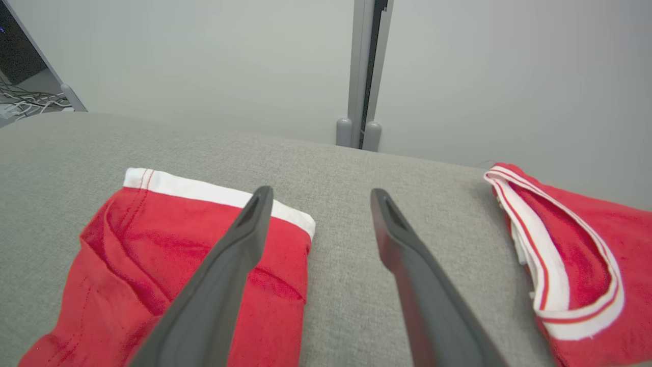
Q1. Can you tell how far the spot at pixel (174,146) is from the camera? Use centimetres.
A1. 34.0 centimetres

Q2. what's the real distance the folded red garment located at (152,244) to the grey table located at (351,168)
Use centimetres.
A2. 21.2 centimetres

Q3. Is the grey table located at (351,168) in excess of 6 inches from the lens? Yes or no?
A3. Yes

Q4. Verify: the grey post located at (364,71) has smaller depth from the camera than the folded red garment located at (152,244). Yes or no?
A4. No

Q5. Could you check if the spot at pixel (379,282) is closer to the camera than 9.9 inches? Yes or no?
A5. Yes

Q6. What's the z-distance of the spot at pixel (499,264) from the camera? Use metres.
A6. 0.210 metres

